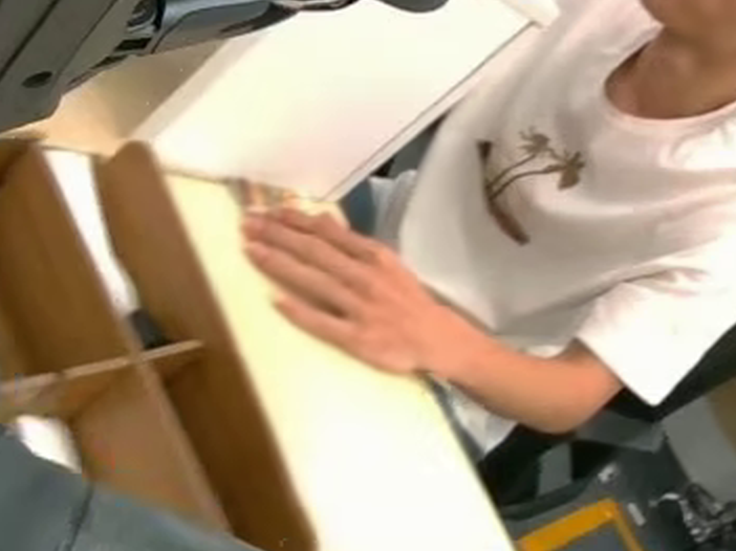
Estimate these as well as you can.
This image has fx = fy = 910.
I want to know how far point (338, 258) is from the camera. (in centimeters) ~59.5 centimeters.
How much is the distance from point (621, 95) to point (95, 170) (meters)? ~0.545 meters.
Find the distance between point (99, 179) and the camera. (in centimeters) ~35.9 centimeters.
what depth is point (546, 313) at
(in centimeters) ~83.9 centimeters.
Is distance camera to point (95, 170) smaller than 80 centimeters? Yes.
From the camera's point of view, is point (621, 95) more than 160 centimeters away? No.
